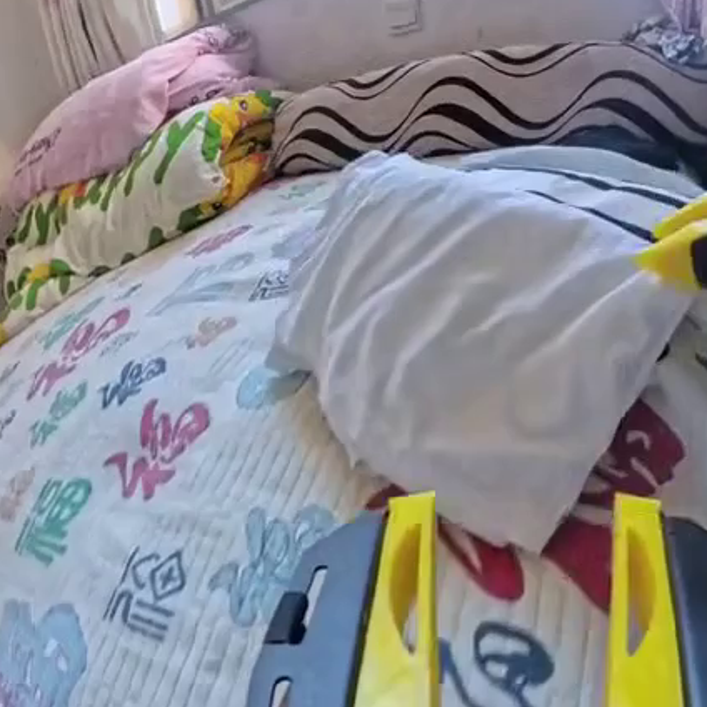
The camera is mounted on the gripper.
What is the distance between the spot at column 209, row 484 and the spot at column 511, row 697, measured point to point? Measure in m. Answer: 0.279 m.
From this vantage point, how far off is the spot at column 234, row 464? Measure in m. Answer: 0.376 m.
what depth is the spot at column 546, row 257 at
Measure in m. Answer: 0.271 m.
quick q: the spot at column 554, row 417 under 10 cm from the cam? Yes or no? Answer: No.
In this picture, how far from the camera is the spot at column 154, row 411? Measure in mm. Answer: 493 mm.
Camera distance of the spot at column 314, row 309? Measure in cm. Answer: 39.7 cm.
